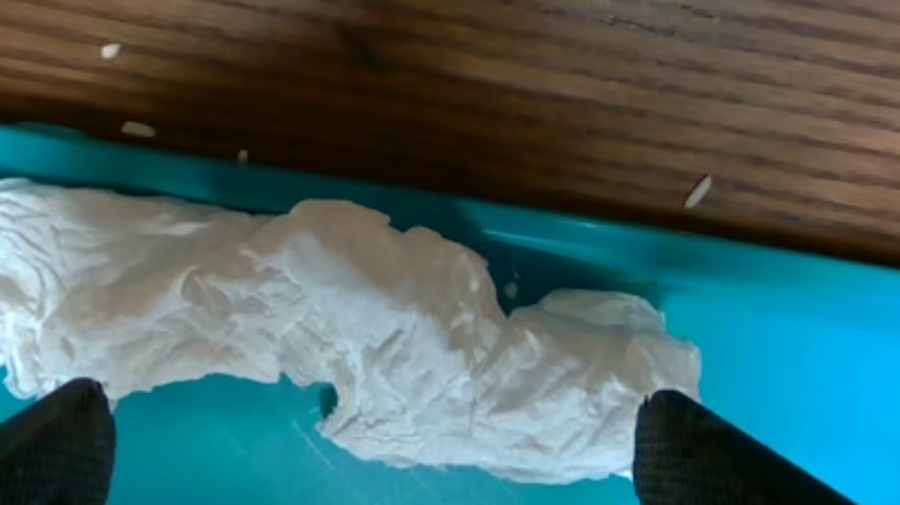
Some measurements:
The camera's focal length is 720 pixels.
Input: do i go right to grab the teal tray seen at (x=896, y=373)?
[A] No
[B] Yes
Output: B
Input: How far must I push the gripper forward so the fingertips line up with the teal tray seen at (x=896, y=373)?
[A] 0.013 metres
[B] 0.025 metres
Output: B
